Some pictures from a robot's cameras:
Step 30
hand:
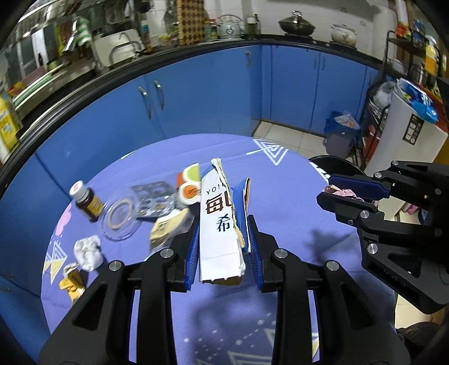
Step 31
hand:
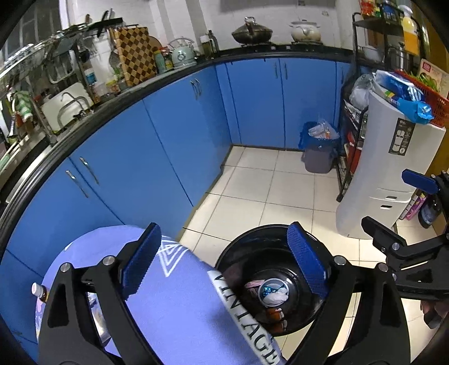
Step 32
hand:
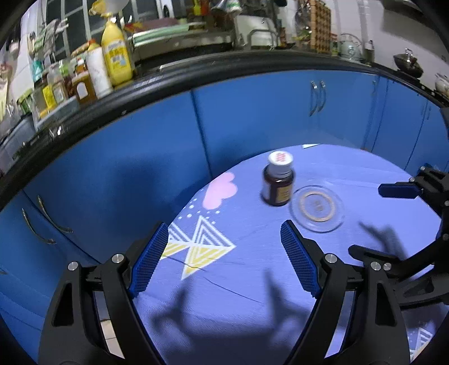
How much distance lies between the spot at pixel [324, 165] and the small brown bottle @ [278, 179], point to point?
14.5 cm
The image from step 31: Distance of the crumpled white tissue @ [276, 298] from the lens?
35.6 cm
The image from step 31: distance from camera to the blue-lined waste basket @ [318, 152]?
97.4 cm
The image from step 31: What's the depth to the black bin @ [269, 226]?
32.8 cm
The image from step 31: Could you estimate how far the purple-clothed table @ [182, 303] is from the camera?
19.1 cm
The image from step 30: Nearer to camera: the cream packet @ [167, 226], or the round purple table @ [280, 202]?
The cream packet
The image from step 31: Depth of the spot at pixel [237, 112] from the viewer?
127.0 cm
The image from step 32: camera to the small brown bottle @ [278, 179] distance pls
21.3 cm
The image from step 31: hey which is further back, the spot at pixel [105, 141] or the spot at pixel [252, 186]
The spot at pixel [252, 186]
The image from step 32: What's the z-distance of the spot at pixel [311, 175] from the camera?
27.4 cm
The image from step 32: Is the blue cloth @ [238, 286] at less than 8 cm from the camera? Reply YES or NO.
NO
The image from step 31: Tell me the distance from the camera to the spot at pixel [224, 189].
118.7 cm
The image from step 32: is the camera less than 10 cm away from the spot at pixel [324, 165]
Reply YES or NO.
NO
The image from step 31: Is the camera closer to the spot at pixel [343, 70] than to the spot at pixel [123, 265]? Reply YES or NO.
NO
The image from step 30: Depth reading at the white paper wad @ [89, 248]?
17.4 cm
